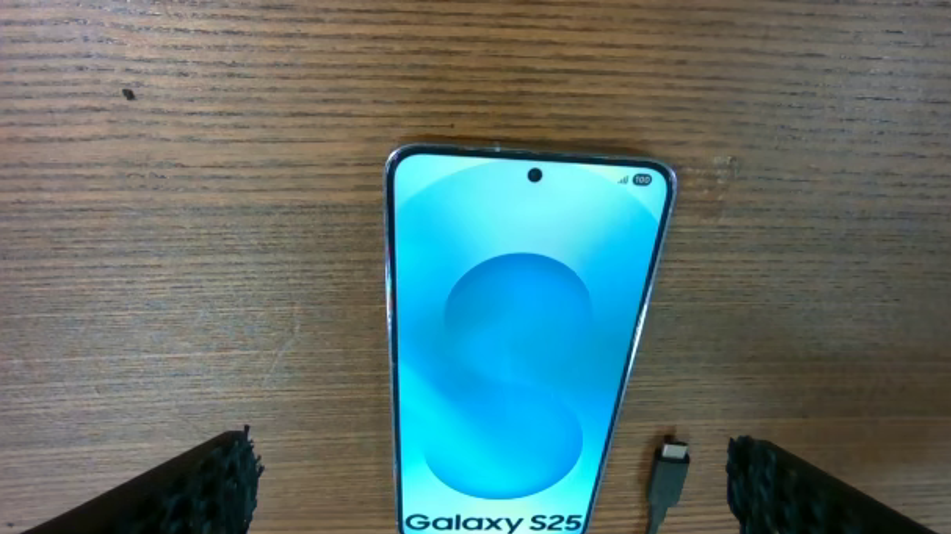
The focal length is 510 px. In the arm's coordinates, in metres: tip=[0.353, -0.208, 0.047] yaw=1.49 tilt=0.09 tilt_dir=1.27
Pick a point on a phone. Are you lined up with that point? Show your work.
Phone: pixel (509, 313)
Going straight down, the gripper lands at: (482, 323)
Offset right in the picture ≈ 0.008 m
Offset up in the picture ≈ 0.004 m
Picture right, in the arm's axes = (cos(yaw), sin(yaw)) = (cos(1.49), sin(1.49)) = (0.081, 0.997)
Picture up, in the arm's axes = (-sin(yaw), cos(yaw)) = (-0.997, 0.081)
Move = offset right × picture right + offset up × picture up = 0.008 × (0.081, 0.997) + 0.004 × (-0.997, 0.081) = (-0.003, 0.008) m
New position = tip + move = (0.353, -0.208) + (-0.003, 0.008) = (0.350, -0.200) m
Distance to move = √((-0.003)² + 0.008²) = 0.009 m
Lined up (within 0.02 m)? 0.009 < 0.02, so yes
